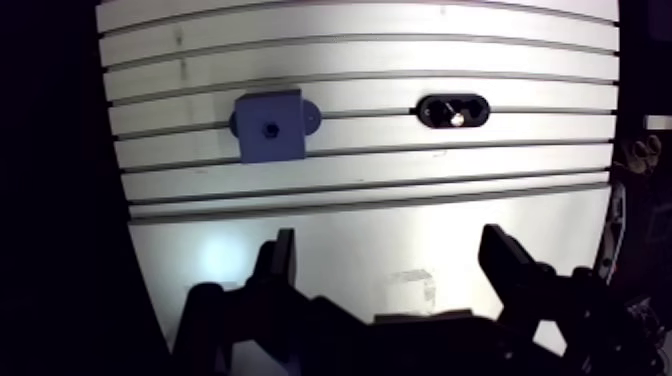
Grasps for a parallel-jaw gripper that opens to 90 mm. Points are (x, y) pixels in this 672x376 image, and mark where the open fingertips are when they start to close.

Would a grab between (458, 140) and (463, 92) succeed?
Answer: Yes

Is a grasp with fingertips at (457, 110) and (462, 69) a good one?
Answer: No

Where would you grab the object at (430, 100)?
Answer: [[458, 92], [465, 139]]

